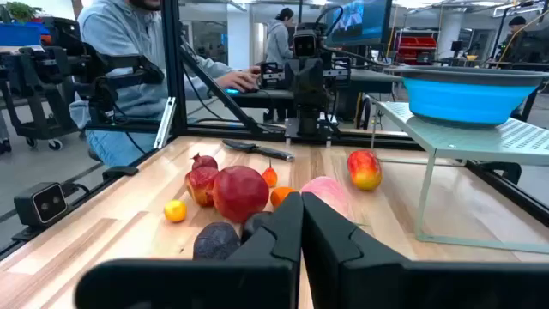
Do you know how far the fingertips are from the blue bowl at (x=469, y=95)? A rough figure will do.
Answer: 38 cm
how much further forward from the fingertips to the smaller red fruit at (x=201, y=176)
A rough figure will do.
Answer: 30 cm
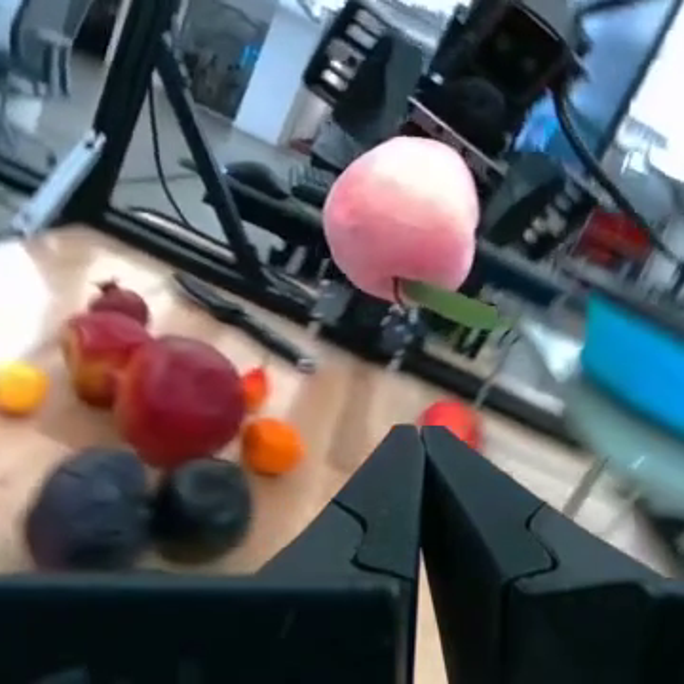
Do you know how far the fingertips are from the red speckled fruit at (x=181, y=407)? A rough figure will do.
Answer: 28 cm
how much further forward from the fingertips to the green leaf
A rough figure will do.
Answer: 19 cm
